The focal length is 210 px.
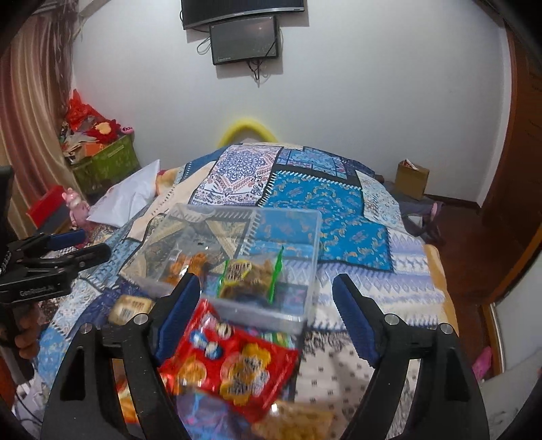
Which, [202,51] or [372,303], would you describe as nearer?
[372,303]

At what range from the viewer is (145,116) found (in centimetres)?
127.9

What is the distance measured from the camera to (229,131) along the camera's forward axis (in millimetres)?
1304

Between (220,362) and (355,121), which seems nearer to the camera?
(220,362)

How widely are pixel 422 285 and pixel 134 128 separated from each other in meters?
1.943

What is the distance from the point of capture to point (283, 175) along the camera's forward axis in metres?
0.498

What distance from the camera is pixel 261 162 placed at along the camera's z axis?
53.2 cm

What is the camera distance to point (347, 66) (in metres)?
0.908

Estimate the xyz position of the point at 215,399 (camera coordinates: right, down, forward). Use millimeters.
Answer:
(-47, 165, 143)

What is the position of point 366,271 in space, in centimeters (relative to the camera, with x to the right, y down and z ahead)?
(16.2, 7.4, 30.1)

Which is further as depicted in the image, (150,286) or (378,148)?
(378,148)

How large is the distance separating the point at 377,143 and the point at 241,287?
1.380 meters

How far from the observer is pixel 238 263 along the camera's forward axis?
0.266 m

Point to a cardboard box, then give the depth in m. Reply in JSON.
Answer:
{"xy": [412, 178], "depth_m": 0.993}

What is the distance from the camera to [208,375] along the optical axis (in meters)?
0.157

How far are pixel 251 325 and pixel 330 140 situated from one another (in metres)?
1.300

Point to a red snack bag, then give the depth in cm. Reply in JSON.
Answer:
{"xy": [230, 359], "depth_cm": 17.1}

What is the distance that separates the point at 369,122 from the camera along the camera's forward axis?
111.1 cm

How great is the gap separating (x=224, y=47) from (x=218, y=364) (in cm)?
136.8
